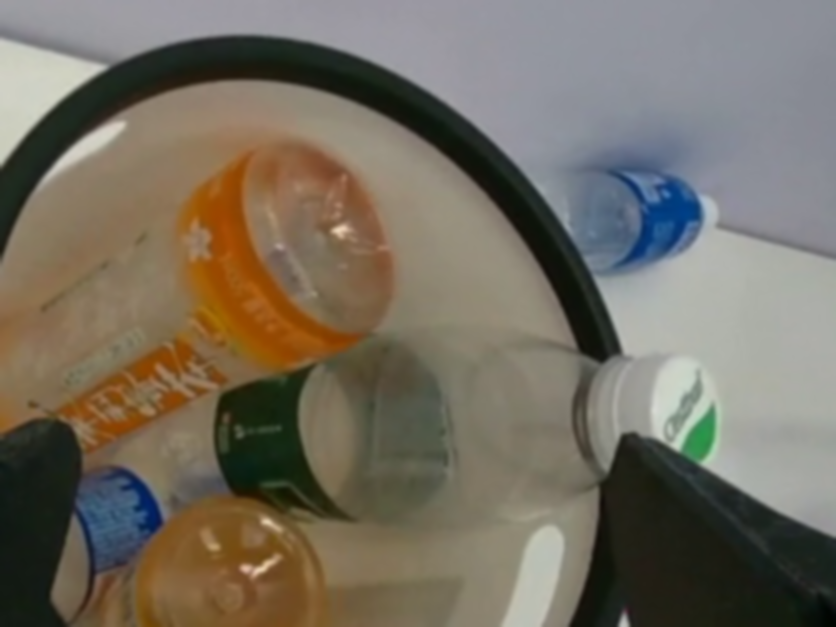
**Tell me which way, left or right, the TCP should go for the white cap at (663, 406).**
Right.

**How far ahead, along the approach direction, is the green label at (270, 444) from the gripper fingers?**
Roughly 3.1 inches.

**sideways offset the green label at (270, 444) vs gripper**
Left 1.0 inches.

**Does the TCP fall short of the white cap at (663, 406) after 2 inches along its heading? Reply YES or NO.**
YES.

